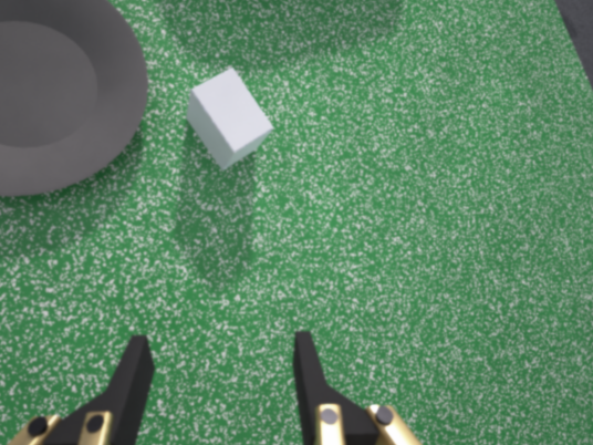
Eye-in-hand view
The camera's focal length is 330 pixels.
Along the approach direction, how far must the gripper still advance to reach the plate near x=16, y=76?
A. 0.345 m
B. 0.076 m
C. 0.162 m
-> C. 0.162 m
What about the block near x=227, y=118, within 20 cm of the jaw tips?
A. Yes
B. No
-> A. Yes
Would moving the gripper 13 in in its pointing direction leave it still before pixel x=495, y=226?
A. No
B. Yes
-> A. No
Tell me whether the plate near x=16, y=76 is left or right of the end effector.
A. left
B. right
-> A. left
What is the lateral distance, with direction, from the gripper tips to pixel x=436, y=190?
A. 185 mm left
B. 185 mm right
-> B. 185 mm right
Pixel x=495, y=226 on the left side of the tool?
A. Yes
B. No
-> B. No
